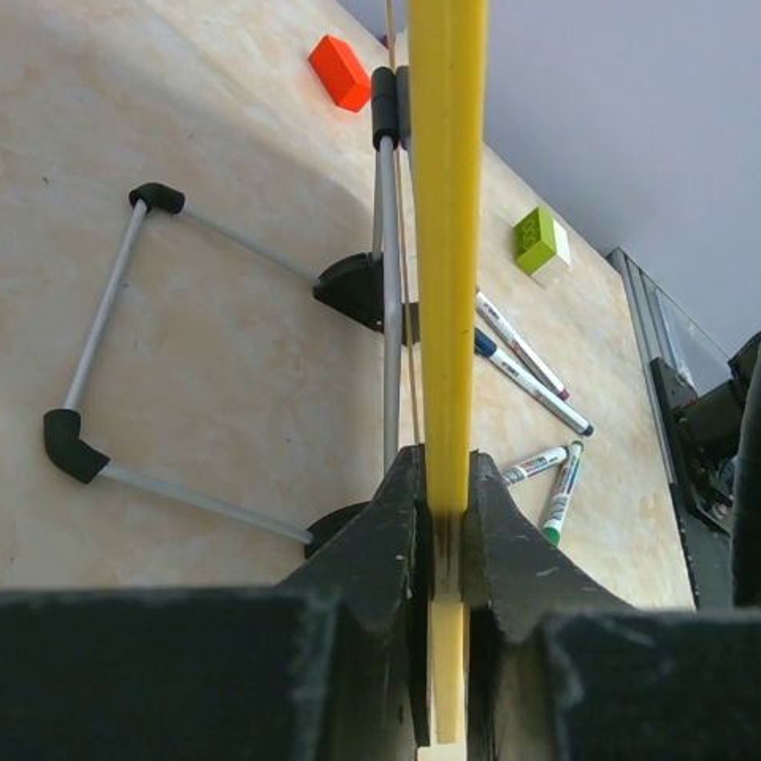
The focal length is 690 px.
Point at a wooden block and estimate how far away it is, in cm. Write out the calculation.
Pixel: (333, 62)
Edge pixels: (321, 40), (361, 106)
Size in pixels = sqrt((361 - 321)^2 + (106 - 40)^2) = 77 px
Physical size: about 5.8 cm
Depth = focal length * physical size / size in pixels = 690 * 5.8 / 77 = 52.0 cm
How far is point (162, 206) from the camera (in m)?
0.32
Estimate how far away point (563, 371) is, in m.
0.54
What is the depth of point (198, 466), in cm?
25.5
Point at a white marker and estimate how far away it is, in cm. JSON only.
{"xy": [530, 360], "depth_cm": 49.8}
